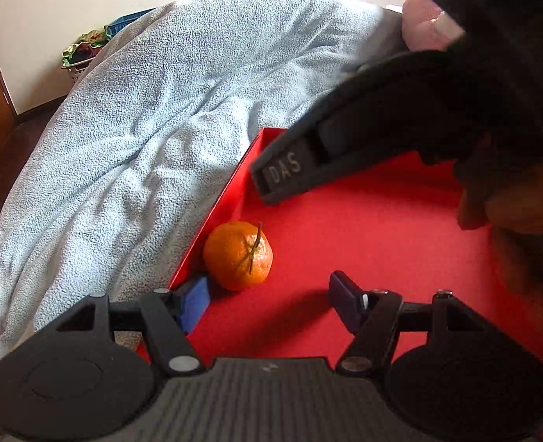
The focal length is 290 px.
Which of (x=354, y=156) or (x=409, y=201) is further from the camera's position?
(x=409, y=201)

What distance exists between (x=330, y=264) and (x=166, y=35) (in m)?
0.31

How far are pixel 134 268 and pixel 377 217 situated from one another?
6.68 inches

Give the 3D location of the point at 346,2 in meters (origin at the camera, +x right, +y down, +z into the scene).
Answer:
(0.118, -0.338, 0.352)

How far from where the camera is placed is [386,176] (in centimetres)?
22.3

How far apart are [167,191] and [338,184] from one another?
133mm

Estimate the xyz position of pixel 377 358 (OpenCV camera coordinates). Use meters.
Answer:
(0.026, 0.034, 0.063)

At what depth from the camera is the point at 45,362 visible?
49mm

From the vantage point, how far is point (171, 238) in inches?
7.33

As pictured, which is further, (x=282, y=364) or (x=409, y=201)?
(x=409, y=201)

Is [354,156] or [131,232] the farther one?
[131,232]

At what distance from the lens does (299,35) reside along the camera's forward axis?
1.162ft

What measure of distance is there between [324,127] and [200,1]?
35.6cm

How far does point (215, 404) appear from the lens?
0.05 m

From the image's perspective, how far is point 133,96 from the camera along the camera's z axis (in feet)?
0.97

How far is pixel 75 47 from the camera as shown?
120.6 cm

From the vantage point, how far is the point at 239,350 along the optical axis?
143 mm
